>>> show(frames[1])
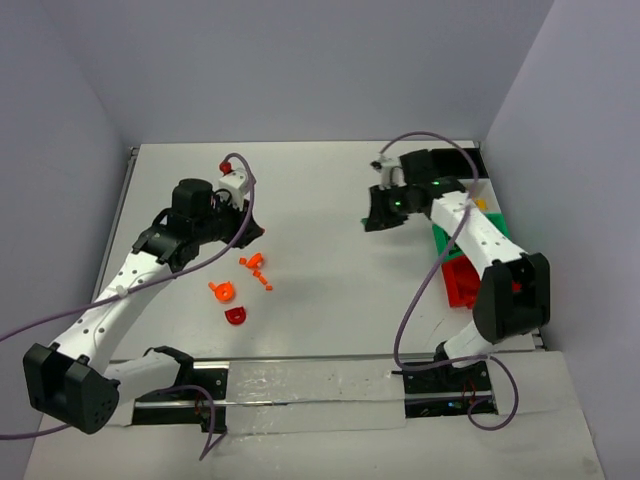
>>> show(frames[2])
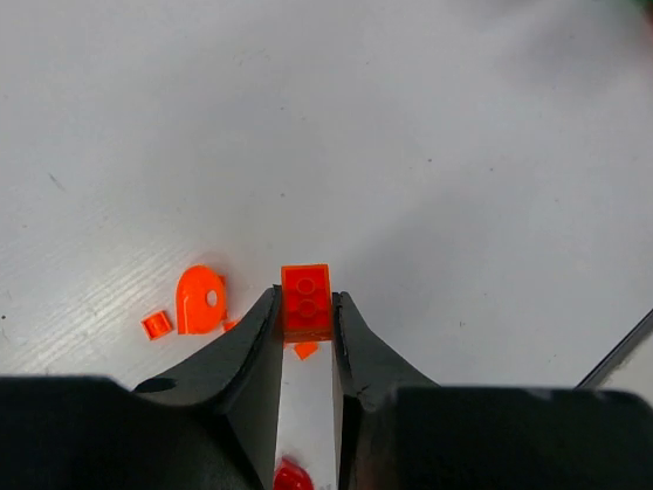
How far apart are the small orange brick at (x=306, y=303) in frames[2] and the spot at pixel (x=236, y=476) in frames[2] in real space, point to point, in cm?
8.4 centimetres
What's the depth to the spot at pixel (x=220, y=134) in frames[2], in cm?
35.2 centimetres
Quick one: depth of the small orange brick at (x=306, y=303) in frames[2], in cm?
14.8 centimetres
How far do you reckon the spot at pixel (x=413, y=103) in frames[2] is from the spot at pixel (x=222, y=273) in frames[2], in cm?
21.3 centimetres
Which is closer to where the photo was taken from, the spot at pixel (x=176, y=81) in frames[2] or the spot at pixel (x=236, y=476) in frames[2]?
The spot at pixel (x=236, y=476) in frames[2]
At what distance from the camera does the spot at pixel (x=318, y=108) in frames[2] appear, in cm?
37.1 centimetres
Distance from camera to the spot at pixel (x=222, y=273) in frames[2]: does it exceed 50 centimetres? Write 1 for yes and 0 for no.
0
